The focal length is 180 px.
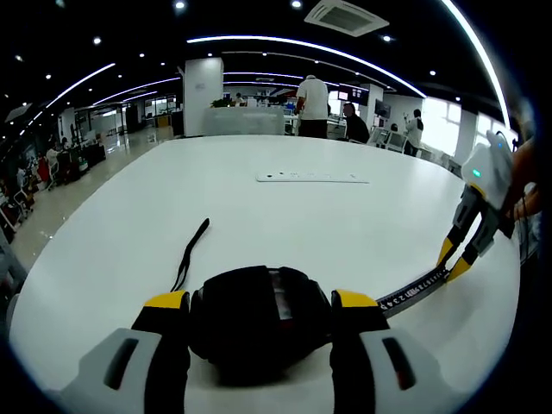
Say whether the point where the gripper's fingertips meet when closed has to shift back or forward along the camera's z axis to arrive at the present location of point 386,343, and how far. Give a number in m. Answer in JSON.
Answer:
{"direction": "back", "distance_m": 0.070}

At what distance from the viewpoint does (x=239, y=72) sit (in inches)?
184.65

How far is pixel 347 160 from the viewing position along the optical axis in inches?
23.13

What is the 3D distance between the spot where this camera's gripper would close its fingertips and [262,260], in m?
0.08

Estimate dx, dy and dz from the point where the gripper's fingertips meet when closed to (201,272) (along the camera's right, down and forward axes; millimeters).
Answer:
(-74, 8, 63)

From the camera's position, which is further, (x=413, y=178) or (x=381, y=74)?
(x=381, y=74)

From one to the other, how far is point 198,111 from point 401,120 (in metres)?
6.75

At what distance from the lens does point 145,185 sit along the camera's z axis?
1.152 feet

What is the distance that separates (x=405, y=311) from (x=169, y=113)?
6.27 meters

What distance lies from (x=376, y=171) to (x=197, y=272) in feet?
1.97

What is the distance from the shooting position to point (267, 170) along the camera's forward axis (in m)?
0.44

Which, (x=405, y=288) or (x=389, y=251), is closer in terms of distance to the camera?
(x=405, y=288)

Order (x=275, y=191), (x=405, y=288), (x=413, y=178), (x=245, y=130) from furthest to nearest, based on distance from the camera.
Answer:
(x=245, y=130) → (x=413, y=178) → (x=275, y=191) → (x=405, y=288)

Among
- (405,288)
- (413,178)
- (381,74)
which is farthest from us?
(381,74)

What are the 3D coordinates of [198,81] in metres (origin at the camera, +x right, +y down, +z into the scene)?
(-2.010, -3.777, 4.075)

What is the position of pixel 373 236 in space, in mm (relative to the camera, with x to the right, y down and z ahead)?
(160, 40, 240)

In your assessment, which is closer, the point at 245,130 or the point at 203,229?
the point at 203,229

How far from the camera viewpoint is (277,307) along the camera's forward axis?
0.225 ft

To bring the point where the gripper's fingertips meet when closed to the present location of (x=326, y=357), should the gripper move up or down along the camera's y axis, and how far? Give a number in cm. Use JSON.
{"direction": "down", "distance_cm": 6.1}

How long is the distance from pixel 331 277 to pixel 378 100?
4643 mm

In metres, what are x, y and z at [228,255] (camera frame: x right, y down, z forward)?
(-0.044, 0.053, 0.202)

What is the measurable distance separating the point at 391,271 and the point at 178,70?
6.51m

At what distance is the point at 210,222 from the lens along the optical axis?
0.25 metres

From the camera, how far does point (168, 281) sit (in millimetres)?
161

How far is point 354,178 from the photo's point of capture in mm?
439

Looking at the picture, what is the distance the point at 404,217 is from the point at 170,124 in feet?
20.11

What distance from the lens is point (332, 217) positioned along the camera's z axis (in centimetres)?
27.8
